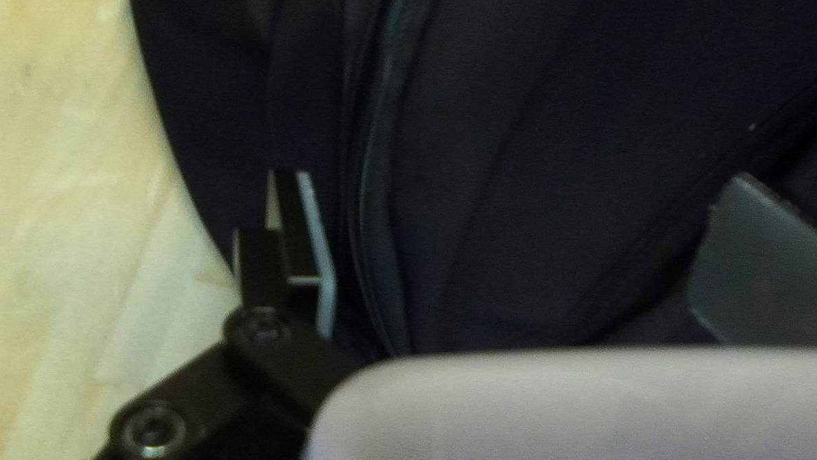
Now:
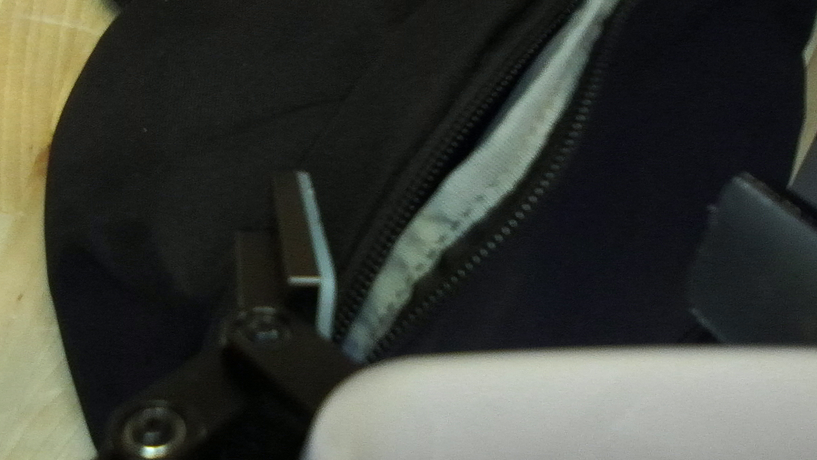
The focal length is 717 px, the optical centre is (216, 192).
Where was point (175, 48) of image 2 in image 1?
out of view
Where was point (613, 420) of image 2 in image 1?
on the gripper
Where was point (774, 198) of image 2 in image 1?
on the gripper
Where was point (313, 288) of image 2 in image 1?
on the gripper
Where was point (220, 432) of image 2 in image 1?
on the gripper
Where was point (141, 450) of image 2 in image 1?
on the gripper
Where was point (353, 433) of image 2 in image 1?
on the gripper
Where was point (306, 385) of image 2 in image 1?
on the gripper
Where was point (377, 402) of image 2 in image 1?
on the gripper
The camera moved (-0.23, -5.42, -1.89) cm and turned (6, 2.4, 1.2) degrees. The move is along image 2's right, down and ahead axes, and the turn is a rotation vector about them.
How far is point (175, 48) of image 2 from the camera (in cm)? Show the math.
Same point in image 1: out of view, so can't triangulate
Depth by eye ≈ 22.2 cm
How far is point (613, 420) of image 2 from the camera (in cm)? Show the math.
Same point in image 1: it moves with the camera, so can't triangulate
Depth by eye ≈ 7.7 cm
